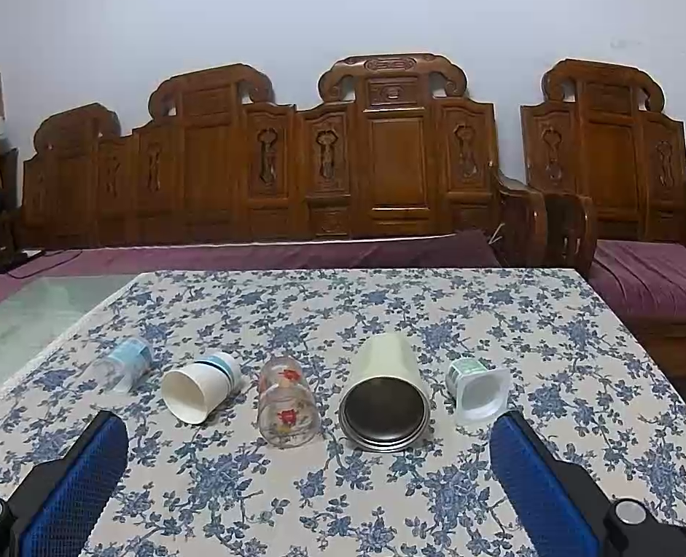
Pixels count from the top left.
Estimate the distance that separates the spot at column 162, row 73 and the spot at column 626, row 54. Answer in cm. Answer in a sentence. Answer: Measured in 3D, the distance from the spot at column 162, row 73 to the spot at column 626, row 54 is 184.4 cm.
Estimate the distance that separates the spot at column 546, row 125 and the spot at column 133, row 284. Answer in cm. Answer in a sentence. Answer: Measured in 3D, the distance from the spot at column 546, row 125 to the spot at column 133, row 284 is 141.2 cm.
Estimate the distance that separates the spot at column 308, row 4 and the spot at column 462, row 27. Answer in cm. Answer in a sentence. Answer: Measured in 3D, the distance from the spot at column 308, row 4 to the spot at column 462, row 27 is 56.9 cm.
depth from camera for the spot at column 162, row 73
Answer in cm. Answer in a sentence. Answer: The spot at column 162, row 73 sits 159.6 cm from the camera.
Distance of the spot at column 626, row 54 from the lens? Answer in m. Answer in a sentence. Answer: The camera sees the spot at column 626, row 54 at a depth of 1.303 m.
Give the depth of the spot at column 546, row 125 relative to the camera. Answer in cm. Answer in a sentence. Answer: In camera coordinates, the spot at column 546, row 125 has a depth of 142.2 cm.
